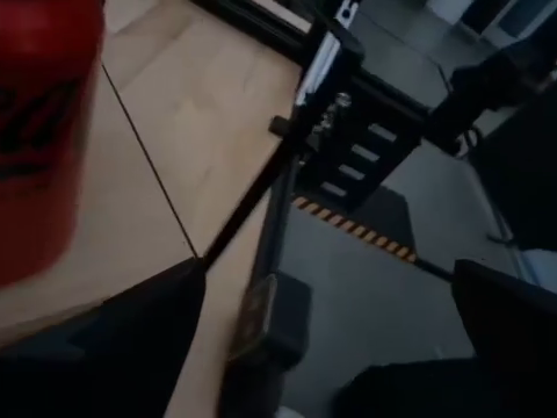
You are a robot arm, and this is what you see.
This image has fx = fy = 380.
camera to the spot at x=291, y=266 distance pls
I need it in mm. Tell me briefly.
The camera sees the spot at x=291, y=266 at a depth of 1403 millimeters.

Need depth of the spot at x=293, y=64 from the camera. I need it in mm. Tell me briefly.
Along the camera's viewing axis, the spot at x=293, y=64 is 525 millimeters out.

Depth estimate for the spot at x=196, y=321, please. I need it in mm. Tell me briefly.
The distance between the lens and the spot at x=196, y=321 is 101 millimeters.

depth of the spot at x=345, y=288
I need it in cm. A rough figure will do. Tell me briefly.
The distance between the lens and the spot at x=345, y=288 is 145 centimeters.

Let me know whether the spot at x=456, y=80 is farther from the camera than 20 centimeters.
yes

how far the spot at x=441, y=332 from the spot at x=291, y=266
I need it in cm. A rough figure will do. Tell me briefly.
The spot at x=441, y=332 and the spot at x=291, y=266 are 71 centimeters apart.

